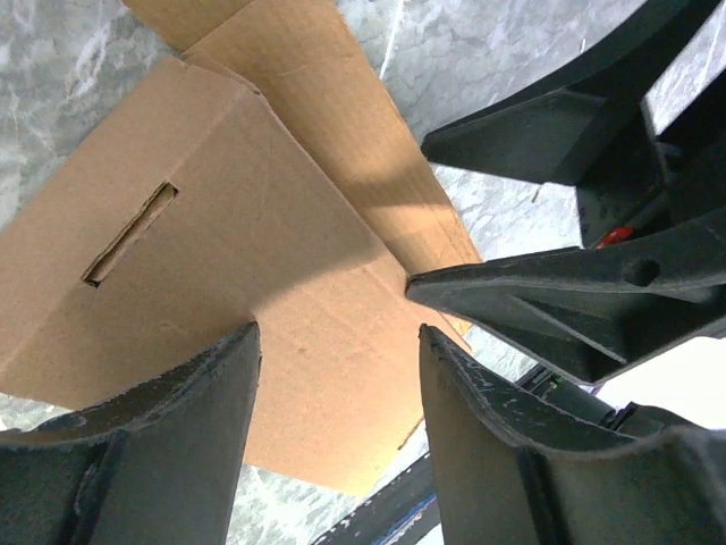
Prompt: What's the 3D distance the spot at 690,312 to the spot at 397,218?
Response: Just about 12.1 centimeters.

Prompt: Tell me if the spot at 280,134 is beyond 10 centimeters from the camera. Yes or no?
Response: yes

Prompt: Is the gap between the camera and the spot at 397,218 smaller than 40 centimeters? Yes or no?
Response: yes

